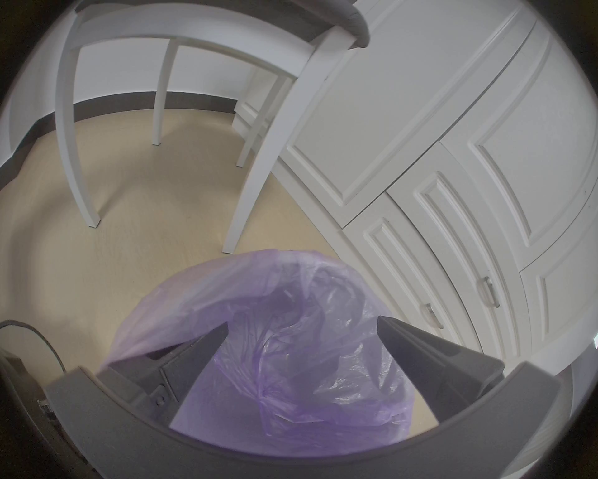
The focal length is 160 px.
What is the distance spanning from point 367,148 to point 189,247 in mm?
499

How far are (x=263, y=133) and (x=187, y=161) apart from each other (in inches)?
12.67

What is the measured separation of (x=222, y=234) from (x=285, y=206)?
25.7cm

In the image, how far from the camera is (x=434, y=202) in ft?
1.03

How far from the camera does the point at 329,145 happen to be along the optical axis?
0.44 m

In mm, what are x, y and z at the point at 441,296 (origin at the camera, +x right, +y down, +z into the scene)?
(408, 163, 356)

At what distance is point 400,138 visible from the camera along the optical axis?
1.035 ft

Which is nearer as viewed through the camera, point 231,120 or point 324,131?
point 324,131

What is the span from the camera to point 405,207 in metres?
0.36

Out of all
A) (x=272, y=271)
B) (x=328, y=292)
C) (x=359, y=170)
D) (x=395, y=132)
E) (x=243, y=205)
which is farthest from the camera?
(x=359, y=170)

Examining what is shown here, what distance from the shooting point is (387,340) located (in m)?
0.07

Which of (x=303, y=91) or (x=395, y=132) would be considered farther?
(x=395, y=132)

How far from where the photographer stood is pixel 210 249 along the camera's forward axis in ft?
1.11

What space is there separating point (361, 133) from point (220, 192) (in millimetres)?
434

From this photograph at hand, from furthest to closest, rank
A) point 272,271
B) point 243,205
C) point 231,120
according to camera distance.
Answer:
point 231,120 → point 243,205 → point 272,271

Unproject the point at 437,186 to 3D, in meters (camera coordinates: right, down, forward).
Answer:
(0.325, -0.125, 0.297)

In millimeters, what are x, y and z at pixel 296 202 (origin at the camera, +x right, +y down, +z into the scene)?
(-11, -142, 607)

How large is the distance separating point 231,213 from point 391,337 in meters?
0.44

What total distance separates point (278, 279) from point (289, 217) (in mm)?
425

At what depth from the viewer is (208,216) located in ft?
1.24

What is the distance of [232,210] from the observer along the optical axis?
0.43 meters

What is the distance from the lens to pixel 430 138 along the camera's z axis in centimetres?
27.0

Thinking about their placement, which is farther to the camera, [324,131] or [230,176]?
[230,176]
